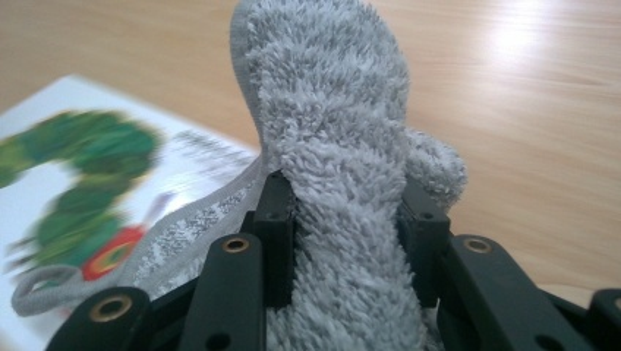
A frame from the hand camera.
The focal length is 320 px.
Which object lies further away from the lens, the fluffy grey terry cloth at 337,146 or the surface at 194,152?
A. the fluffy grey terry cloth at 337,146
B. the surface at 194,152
B

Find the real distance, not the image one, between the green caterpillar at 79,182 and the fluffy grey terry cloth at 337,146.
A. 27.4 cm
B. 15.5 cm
B

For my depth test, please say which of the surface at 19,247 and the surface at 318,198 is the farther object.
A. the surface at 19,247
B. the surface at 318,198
A

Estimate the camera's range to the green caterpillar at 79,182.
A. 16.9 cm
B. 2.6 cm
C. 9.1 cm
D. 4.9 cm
A

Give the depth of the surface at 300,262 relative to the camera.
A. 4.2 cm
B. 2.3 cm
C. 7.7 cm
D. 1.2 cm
C

